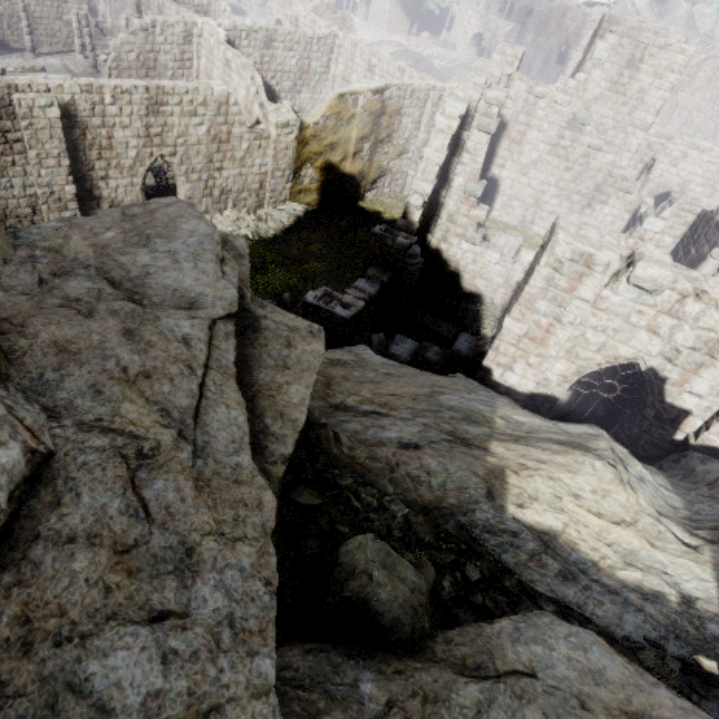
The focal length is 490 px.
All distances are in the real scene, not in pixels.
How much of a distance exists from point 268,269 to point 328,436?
17.4 meters

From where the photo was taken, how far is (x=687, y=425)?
11297 mm

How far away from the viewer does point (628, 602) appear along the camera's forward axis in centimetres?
509

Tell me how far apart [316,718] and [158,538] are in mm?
1353

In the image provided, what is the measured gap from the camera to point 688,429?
1133cm

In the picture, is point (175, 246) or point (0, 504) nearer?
point (0, 504)

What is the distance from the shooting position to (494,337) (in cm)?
1183

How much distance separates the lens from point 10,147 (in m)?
17.0

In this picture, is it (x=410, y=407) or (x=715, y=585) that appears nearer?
(x=715, y=585)

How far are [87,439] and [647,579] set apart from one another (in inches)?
214

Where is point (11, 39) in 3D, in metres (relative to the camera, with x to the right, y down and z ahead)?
(-27.21, -25.02, 36.44)

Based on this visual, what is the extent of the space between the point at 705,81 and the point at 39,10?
59393 mm

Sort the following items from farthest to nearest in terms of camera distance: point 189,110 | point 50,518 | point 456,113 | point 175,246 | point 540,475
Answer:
point 189,110
point 456,113
point 540,475
point 175,246
point 50,518

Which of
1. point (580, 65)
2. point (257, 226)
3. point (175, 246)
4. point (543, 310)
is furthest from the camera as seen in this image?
point (580, 65)

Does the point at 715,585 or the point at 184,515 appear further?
the point at 715,585

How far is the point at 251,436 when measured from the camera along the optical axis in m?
3.90

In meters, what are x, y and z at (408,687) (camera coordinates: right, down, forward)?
(0.30, 2.05, 3.19)

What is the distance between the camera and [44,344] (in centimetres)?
355

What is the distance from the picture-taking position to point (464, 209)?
20.4 m

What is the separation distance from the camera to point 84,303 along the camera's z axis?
4048 mm

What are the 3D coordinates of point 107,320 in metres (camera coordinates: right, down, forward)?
(-2.05, -0.32, 3.89)

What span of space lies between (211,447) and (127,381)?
0.81 m

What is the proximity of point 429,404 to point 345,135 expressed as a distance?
21623 mm
